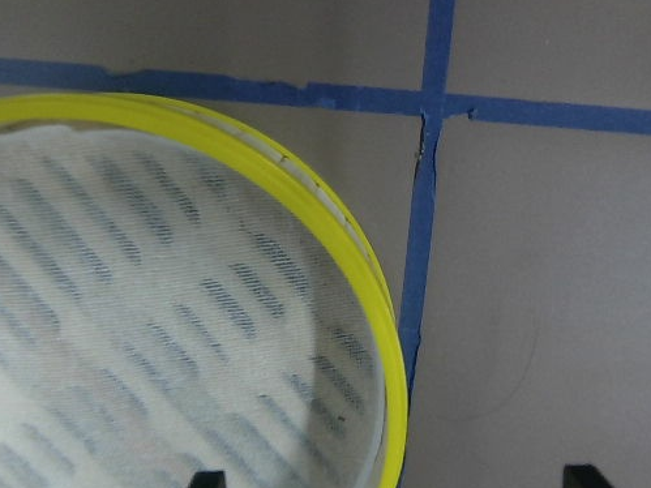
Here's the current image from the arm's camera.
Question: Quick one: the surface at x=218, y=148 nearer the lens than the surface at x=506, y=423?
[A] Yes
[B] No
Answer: A

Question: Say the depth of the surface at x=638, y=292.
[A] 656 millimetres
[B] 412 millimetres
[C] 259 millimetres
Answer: C

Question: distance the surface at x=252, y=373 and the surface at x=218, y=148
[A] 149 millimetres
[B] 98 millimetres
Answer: B

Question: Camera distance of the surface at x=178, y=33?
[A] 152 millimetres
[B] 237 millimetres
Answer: B

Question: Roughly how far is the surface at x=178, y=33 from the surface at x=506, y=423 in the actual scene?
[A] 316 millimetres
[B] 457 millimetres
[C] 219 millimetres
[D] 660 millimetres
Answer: C

